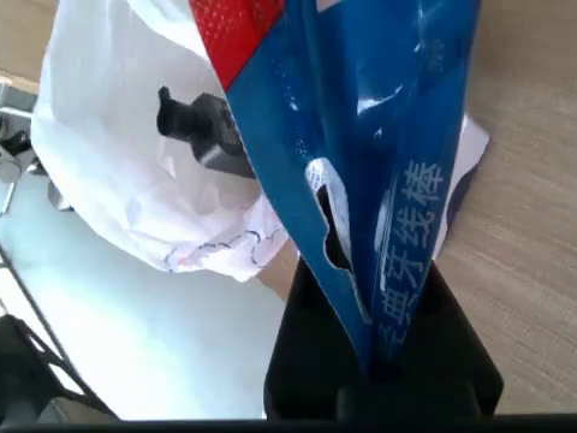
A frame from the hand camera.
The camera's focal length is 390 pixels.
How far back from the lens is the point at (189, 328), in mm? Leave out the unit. 1585
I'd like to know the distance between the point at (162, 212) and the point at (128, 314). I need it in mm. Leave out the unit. 1589
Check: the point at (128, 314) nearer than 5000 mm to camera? Yes.
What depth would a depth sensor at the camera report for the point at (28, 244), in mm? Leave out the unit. 2539
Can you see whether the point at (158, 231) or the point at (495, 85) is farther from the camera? point at (158, 231)
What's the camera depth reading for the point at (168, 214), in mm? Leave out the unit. 423
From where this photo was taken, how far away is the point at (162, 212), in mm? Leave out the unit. 420
